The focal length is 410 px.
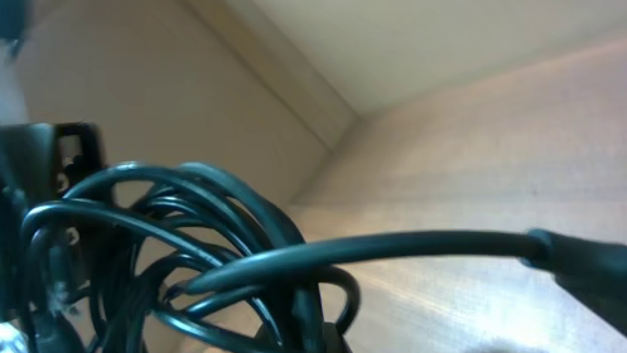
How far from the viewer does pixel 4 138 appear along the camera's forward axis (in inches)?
5.40

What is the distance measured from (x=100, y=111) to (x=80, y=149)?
2.202ft

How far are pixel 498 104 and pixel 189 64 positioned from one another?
23.05 inches

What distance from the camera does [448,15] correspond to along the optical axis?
0.610m

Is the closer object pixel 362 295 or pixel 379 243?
pixel 379 243

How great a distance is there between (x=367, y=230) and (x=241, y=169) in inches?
14.56

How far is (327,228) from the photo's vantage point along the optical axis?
2.236 feet

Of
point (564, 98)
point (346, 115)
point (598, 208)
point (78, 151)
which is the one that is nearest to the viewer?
point (78, 151)

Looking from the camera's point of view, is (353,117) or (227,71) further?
(353,117)

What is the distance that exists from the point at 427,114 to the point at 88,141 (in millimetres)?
616

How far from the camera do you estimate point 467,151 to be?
540 mm

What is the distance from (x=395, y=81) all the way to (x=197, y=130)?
0.405 metres

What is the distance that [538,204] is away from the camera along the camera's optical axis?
0.388m

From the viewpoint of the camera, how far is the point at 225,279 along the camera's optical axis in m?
0.087

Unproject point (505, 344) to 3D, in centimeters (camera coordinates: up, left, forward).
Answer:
(-12.9, -14.7, 31.1)

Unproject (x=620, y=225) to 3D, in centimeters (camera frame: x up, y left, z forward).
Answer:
(-3.7, -23.3, 31.3)

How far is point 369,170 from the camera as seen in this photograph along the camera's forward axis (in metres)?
0.726

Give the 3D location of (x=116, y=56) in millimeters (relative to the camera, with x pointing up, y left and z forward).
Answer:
(233, 381, 787)

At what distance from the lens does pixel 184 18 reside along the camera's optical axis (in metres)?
0.836

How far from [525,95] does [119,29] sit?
722 mm

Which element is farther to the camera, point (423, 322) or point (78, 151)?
point (423, 322)

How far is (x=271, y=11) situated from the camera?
0.859 meters

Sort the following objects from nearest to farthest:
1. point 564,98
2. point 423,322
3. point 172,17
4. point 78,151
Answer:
1. point 78,151
2. point 423,322
3. point 564,98
4. point 172,17
